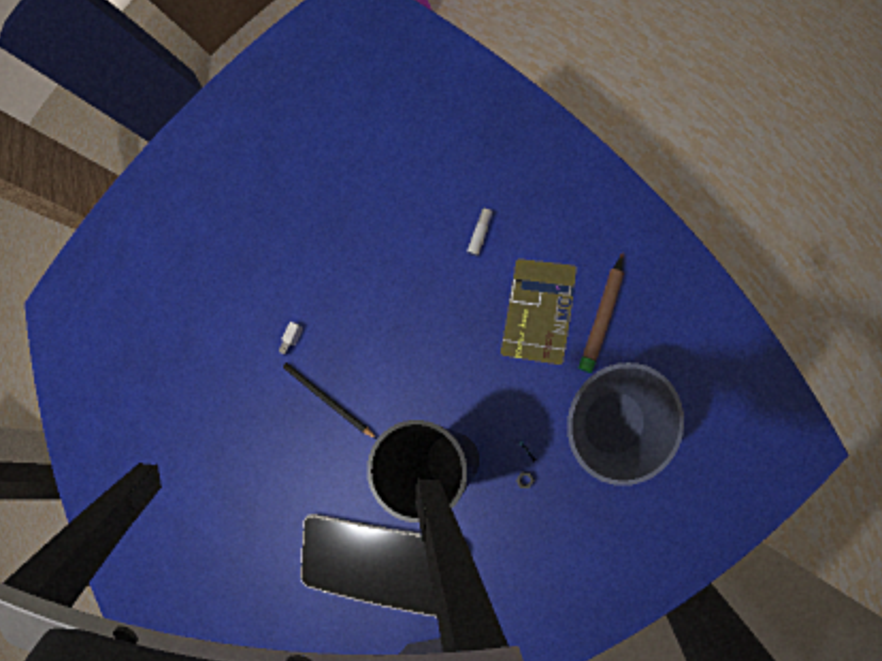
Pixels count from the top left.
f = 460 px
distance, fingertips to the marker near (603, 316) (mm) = 294
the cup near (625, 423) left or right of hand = right
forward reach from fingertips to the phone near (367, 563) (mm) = 198
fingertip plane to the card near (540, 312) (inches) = 9
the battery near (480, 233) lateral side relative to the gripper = right
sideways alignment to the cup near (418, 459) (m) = 0.07 to the right
